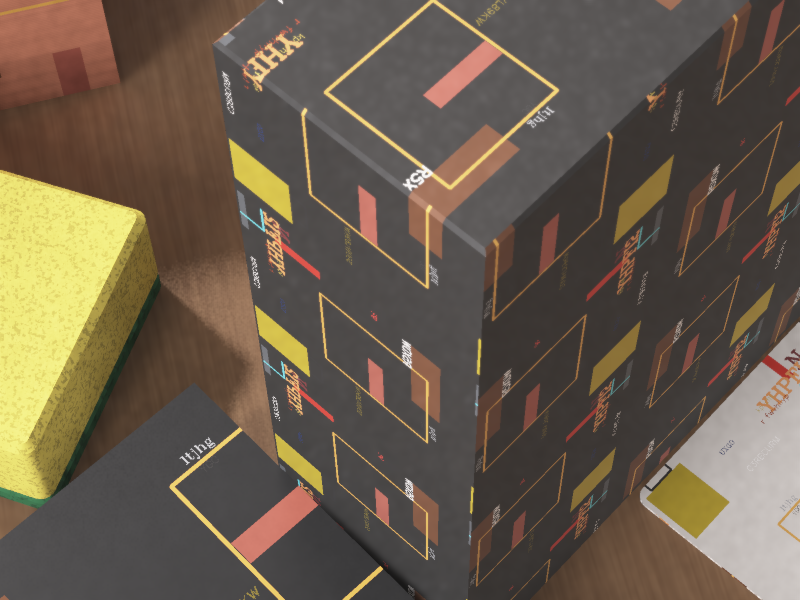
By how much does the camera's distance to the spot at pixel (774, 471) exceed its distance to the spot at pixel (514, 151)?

Approximately 182 mm

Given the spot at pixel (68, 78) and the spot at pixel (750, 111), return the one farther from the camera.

The spot at pixel (68, 78)

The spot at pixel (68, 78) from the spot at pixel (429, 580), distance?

Approximately 195 mm

